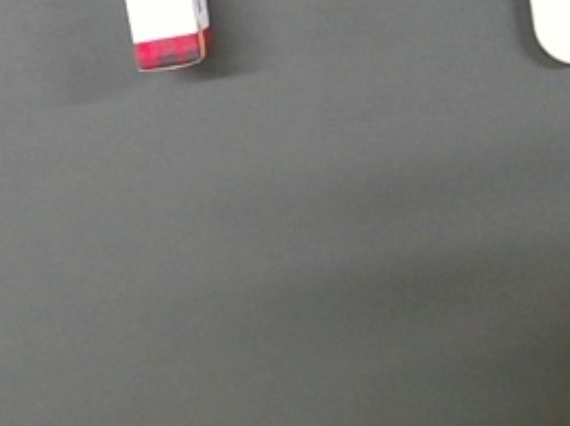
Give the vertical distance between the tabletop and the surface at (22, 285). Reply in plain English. Relative to the tabletop, the height of the surface at (22, 285) is 0mm.
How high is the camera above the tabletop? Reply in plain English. The lens's height over the tabletop is 632mm.
